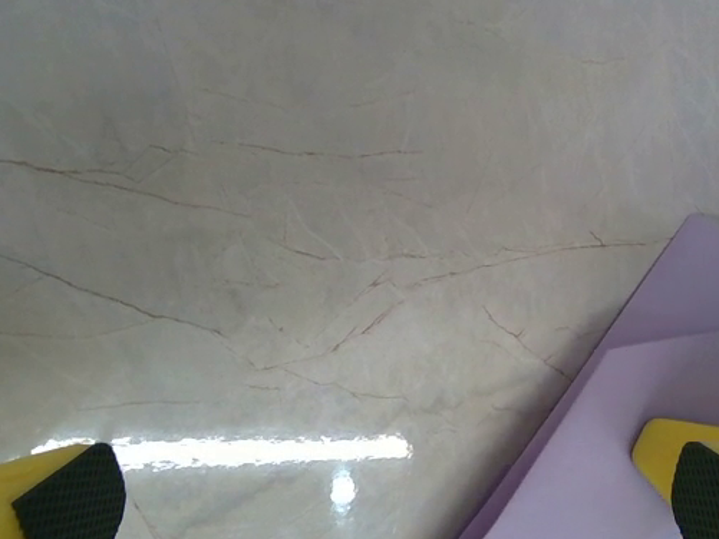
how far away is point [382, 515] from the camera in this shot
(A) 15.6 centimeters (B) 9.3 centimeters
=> (A) 15.6 centimeters
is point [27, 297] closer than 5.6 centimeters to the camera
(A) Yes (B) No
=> (B) No
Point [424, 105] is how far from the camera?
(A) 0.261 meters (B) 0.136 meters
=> (B) 0.136 meters
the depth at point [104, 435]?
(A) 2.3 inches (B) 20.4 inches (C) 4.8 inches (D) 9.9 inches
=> (C) 4.8 inches
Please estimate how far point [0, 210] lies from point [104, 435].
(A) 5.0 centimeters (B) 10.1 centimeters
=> (A) 5.0 centimeters
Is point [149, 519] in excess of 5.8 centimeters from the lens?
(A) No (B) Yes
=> (B) Yes
